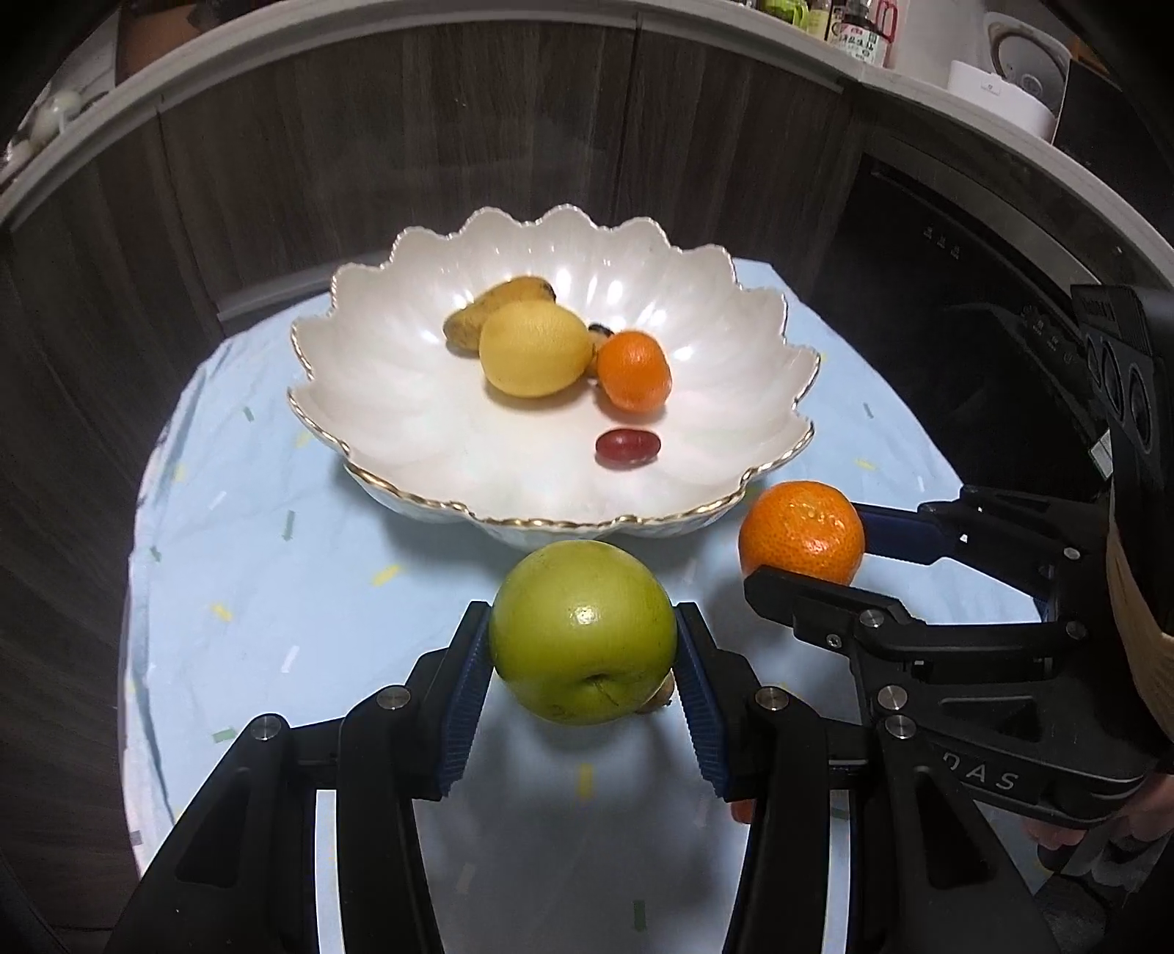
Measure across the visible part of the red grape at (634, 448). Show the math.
Physical size ≈ 3.3 cm
Endpoints: (595, 448), (660, 448)
Size in the image = 660 − 595 = 65 px
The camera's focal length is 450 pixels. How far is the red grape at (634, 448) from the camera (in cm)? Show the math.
Distance from the camera = focal length × physical size ÷ size in the image = 450 × 3.3 ÷ 65 = 22.8 cm
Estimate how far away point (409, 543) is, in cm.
20.1
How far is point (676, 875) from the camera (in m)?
0.126
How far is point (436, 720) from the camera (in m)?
0.072
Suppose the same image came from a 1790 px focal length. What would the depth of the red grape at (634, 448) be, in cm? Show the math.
Distance from the camera = focal length × physical size ÷ size in the image = 1790 × 3.3 ÷ 65 = 90.9 cm
